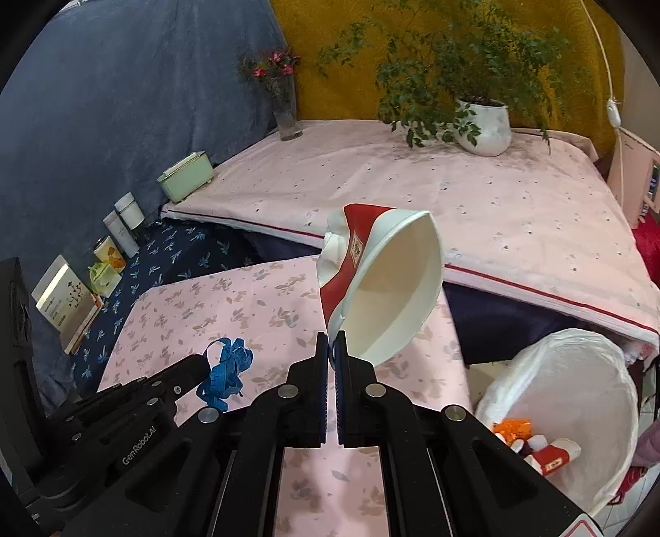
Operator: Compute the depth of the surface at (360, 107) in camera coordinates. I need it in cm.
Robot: 85.8 centimeters, roughly.
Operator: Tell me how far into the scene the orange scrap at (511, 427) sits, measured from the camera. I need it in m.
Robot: The camera is 0.175 meters from the orange scrap at (511, 427).
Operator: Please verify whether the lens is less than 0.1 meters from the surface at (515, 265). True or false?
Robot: False
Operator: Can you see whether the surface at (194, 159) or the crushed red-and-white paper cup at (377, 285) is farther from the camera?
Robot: It would be the surface at (194, 159).
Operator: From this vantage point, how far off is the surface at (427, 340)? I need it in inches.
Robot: It's about 11.0 inches away.
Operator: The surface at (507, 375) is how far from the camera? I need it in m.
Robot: It's about 0.207 meters away.
